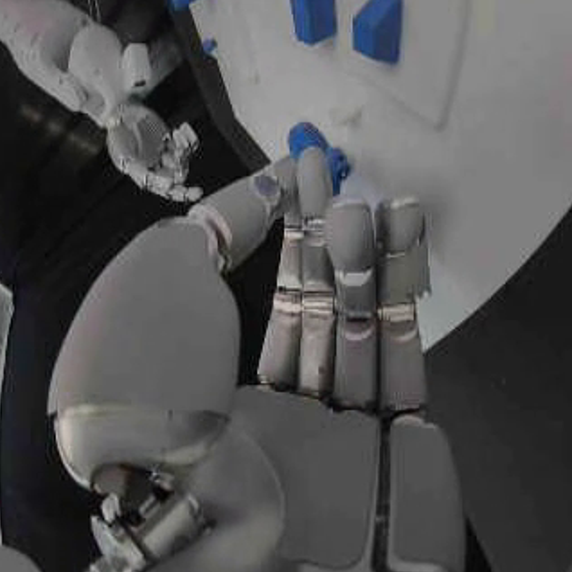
pixel x=276, y=27 to pixel x=420, y=90 depth separation (cm): 5.4
further back: pixel x=342, y=139 or pixel x=44, y=119: pixel x=44, y=119
depth of pixel x=96, y=259 (cm): 95.5
measured depth of pixel x=337, y=168 (cm): 15.7
depth of pixel x=99, y=151 (cm): 98.1
line length pixel x=44, y=119 to pixel x=337, y=168 (cm): 137.0
3D distance between pixel x=276, y=27 and pixel x=420, y=90 (cm): 11.7
